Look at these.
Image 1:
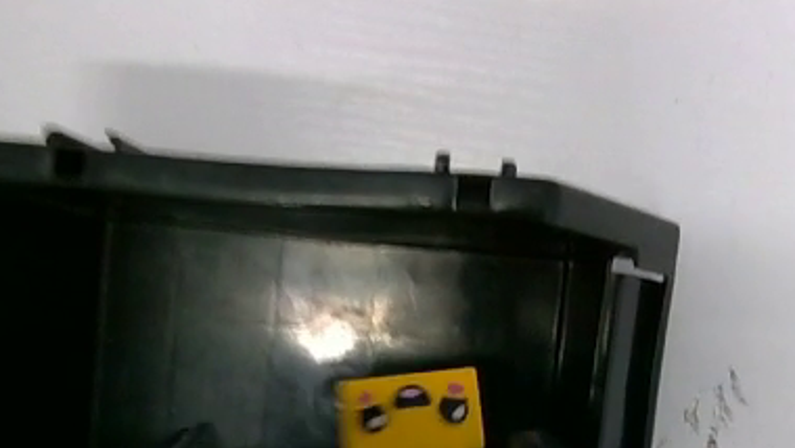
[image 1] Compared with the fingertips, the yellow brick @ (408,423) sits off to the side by one centimetre right.
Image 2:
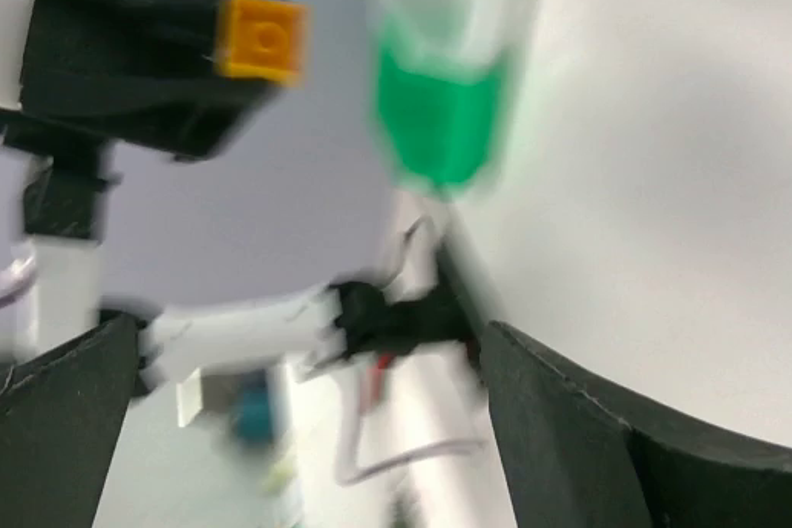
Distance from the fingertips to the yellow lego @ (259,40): fifteen centimetres.
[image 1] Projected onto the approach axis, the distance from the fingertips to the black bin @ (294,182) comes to six centimetres.
